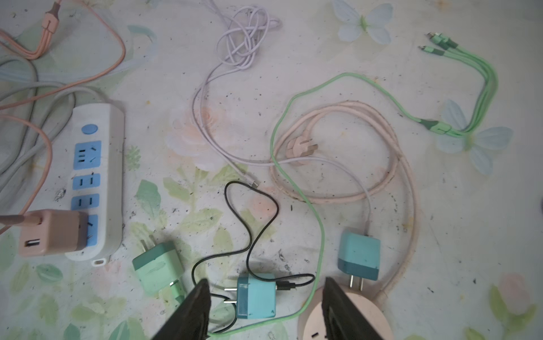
Starting at the green adapter in the picture, which horizontal direction leads toward the teal charger plug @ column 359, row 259, right or left?
right

To pass between the teal charger plug and the green adapter without going around either, which side of the green adapter should the fingers skim past, right or left?
right

If the camera were level and pointing due north, would the white power strip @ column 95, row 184 be toward the west or east?
west

If the image is split into two equal columns numbered 0 and 1 from the right, which holds the white power strip, column 0 or column 1?
column 1

